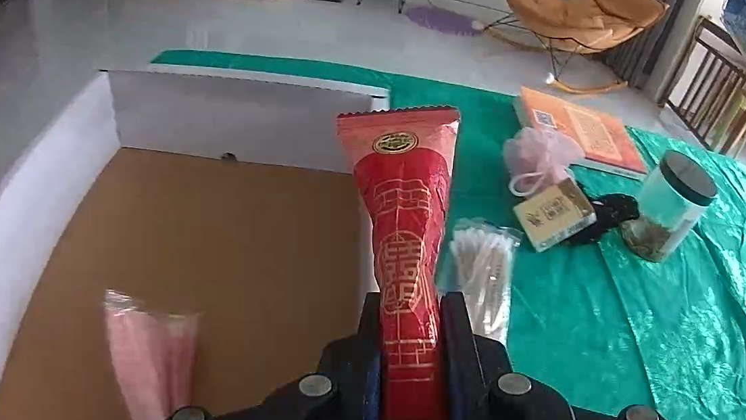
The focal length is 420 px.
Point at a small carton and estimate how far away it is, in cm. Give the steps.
Location: (552, 214)
Edges: (523, 231), (586, 196)
Span in the image = √((586 - 523)² + (231 - 196)²) = 72 px
Real span ≈ 7.7 cm
Distance from the camera = focal length · real span / span in the image = 420 · 7.7 / 72 = 44.9 cm
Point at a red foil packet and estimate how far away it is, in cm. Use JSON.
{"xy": [403, 228], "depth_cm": 11.1}
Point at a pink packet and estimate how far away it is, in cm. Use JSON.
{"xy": [153, 356], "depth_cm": 24.3}
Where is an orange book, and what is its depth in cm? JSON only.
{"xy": [582, 130], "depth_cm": 62.1}
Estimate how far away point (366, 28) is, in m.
2.13
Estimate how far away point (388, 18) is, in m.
2.28
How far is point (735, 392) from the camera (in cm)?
33.7
